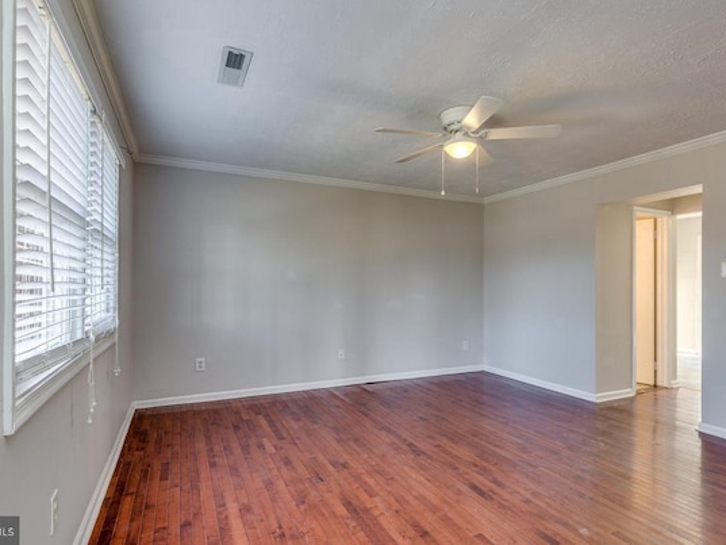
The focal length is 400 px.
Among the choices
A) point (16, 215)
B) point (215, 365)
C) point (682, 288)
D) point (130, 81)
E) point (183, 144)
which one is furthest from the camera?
point (682, 288)

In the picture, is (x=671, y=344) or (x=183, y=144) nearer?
(x=183, y=144)

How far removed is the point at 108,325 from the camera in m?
2.60

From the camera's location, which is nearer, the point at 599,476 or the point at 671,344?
the point at 599,476

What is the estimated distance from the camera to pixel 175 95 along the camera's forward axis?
262cm

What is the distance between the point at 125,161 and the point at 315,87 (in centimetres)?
174

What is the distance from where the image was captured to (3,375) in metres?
1.05

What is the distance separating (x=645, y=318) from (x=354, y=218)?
376cm

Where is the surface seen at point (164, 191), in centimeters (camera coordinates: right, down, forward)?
(-196, -80, 399)

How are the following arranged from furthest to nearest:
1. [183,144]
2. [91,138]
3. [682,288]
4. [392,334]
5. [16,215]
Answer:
[682,288] → [392,334] → [183,144] → [91,138] → [16,215]

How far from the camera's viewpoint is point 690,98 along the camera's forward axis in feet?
8.49

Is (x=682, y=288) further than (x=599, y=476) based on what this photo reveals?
Yes

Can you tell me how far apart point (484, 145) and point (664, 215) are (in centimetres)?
290

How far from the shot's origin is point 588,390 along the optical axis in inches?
167

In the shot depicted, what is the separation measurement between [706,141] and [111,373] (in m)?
4.83

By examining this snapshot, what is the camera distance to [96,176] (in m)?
2.19

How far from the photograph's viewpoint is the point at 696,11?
1767 millimetres

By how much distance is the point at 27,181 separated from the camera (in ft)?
4.04

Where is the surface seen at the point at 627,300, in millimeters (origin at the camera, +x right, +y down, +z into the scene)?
(2911, 312, 4441)

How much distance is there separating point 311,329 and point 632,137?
11.6 ft

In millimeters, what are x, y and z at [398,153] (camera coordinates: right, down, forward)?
(324, -1100, 3740)

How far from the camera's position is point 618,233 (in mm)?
4371

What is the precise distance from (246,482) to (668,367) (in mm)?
4975
